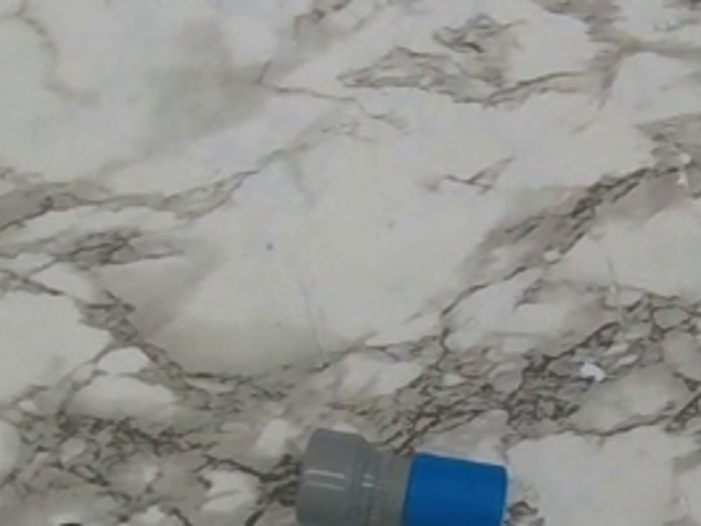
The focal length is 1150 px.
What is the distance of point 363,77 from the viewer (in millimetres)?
459

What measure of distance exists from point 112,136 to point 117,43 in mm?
42

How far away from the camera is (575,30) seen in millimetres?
462

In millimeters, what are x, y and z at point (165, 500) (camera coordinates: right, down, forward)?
(-61, 80, 388)

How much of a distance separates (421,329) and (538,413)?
0.05 meters

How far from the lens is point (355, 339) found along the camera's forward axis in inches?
16.10

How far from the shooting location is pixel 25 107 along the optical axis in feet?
1.53

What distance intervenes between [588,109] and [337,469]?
17.9 cm

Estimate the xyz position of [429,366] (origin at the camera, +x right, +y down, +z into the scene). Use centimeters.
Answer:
(2.9, 3.7, 40.2)

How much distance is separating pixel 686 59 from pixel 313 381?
0.20 meters

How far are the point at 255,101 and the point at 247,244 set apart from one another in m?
0.06

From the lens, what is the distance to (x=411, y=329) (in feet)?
1.34

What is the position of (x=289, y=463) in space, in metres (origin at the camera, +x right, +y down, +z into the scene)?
(-0.020, 0.069, 0.390)

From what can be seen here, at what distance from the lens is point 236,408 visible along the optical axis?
40.2 cm

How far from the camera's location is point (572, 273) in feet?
1.35

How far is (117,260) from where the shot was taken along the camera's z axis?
432mm

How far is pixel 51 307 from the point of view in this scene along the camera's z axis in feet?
1.40
